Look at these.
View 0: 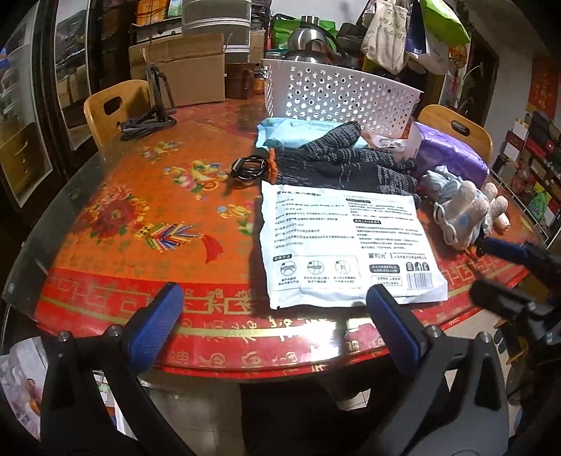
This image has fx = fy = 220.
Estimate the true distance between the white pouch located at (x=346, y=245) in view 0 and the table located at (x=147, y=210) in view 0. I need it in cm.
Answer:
approximately 18.8 cm
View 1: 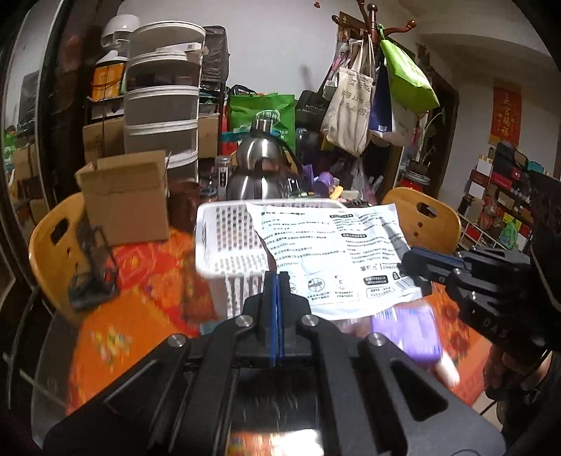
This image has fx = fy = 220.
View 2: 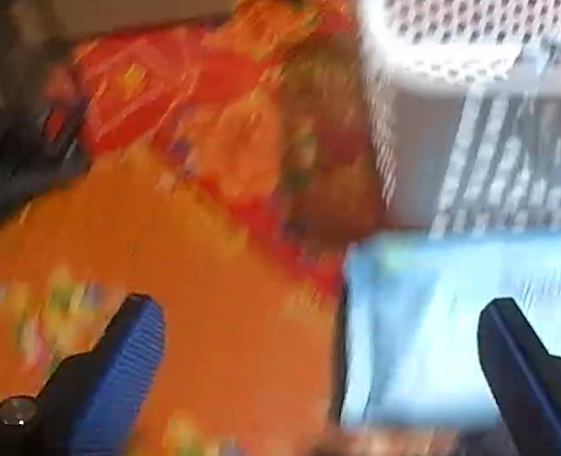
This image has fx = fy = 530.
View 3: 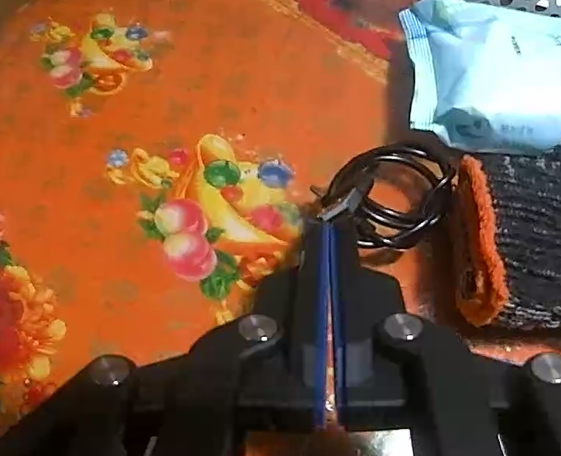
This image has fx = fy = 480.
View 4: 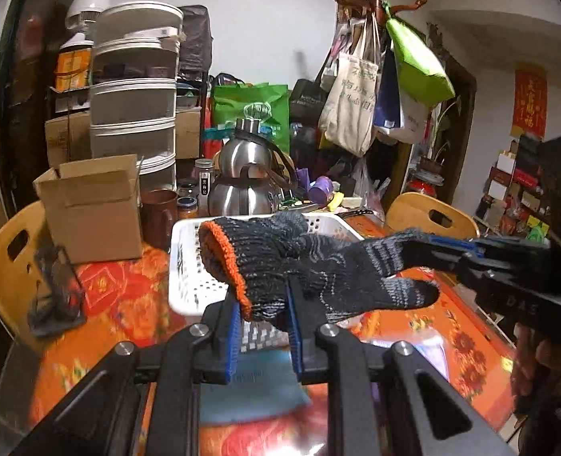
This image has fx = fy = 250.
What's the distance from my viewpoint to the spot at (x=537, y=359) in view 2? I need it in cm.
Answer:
approximately 8.6 cm
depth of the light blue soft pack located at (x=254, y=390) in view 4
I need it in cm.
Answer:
approximately 25.2 cm
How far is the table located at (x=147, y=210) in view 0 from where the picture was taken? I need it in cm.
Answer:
approximately 19.4 cm
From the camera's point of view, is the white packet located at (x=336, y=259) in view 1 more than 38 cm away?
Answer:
no
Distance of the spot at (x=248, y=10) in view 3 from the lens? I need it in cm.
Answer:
approximately 25.0 cm
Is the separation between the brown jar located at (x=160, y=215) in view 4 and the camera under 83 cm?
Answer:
yes
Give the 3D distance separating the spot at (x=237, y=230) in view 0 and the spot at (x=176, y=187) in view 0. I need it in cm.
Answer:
approximately 9.9 cm
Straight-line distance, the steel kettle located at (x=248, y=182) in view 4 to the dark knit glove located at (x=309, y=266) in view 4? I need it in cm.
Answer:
approximately 40.6 cm
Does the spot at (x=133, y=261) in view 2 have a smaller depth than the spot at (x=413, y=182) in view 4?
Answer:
yes
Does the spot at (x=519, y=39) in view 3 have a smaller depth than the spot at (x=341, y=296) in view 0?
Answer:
no
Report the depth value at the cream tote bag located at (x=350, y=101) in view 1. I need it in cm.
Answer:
approximately 82.9 cm
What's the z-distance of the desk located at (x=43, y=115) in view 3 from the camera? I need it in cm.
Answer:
approximately 19.7 cm
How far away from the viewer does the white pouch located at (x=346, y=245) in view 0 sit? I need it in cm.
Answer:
approximately 14.6 cm
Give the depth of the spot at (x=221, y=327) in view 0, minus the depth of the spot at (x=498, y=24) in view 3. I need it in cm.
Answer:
-6.9 cm
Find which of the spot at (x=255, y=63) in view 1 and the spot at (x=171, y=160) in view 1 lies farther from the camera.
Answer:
the spot at (x=255, y=63) in view 1
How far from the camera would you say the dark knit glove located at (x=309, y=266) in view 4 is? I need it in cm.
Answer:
approximately 14.4 cm
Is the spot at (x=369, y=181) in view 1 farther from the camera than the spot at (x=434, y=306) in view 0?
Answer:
yes
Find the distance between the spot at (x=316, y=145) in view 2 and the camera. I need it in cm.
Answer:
approximately 34.8 cm
